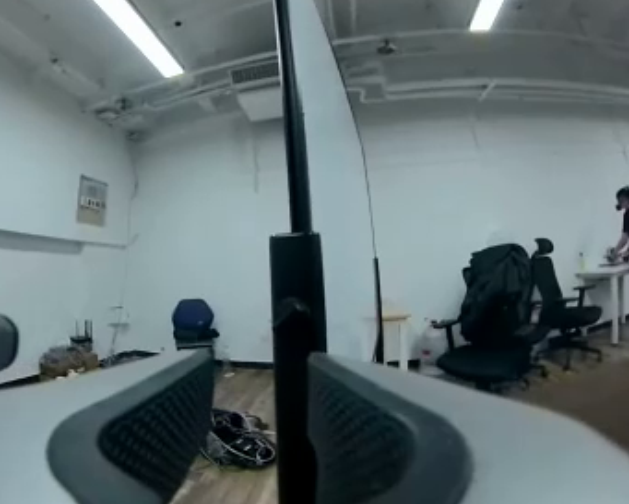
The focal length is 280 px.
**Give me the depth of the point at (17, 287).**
about 166.4 cm

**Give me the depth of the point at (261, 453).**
about 139.4 cm

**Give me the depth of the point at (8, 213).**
about 151.4 cm

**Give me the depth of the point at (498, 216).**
about 271.2 cm

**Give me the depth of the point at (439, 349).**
about 251.1 cm

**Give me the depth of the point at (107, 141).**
about 265.3 cm

